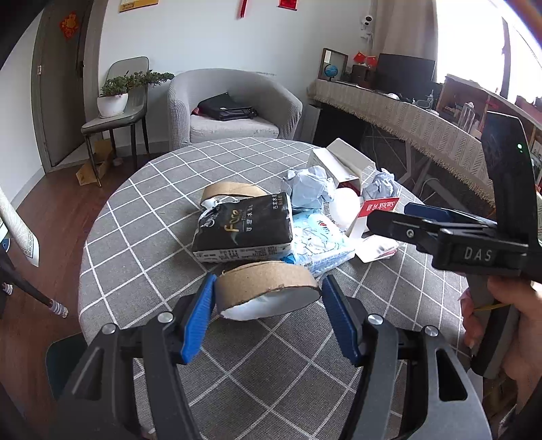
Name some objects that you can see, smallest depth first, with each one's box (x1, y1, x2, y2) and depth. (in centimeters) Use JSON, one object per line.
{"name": "black bag", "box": [192, 192, 293, 261], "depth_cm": 14.2}
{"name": "blue tissue pack", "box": [282, 212, 355, 277], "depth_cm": 16.0}
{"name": "crumpled white paper", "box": [281, 166, 335, 210], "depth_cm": 17.2}
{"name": "crumpled white paper", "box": [361, 168, 400, 201], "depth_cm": 22.1}
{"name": "white cardboard box", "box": [307, 139, 375, 196], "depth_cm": 25.3}
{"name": "potted green plant", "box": [97, 70, 174, 117], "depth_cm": 79.3}
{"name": "gray chair", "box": [168, 69, 302, 150], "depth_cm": 103.6}
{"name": "black bag", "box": [198, 92, 258, 121], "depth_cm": 106.1}

